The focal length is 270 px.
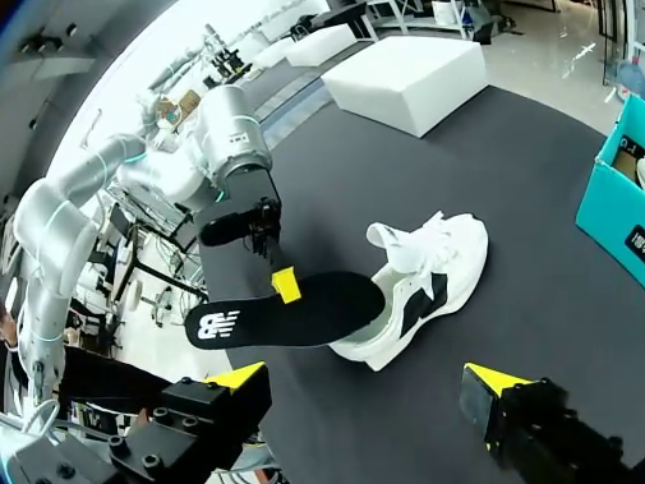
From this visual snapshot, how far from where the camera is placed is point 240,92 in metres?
0.41

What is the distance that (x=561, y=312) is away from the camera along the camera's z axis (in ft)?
0.85

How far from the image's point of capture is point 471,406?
81 millimetres

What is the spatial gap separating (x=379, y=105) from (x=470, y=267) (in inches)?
18.29

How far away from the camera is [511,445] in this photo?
0.154 feet

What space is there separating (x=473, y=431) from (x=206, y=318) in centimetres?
38.3

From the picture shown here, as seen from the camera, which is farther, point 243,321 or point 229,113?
point 229,113

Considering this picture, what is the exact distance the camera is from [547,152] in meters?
0.38

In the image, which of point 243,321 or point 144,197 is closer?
point 243,321

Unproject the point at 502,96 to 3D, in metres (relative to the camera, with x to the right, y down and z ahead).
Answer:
(0.444, -0.404, 0.511)

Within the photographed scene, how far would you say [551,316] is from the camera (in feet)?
0.88

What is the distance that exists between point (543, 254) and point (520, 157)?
22.2 cm

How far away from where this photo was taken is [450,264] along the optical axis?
334 millimetres

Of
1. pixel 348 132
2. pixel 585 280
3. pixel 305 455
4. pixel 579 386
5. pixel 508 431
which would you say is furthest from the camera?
pixel 348 132

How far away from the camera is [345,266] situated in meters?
0.50

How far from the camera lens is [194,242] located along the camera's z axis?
1.91 m

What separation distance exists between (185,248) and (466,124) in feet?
6.51

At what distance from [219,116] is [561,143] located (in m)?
0.65

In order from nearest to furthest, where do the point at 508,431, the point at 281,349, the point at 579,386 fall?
the point at 508,431, the point at 579,386, the point at 281,349

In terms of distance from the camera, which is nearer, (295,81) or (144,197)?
(295,81)

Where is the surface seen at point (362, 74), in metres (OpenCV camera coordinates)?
(0.083, -0.438, 0.595)

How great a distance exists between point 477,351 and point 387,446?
197 millimetres

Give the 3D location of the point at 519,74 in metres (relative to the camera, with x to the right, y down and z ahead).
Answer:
(1.607, -1.565, 1.540)
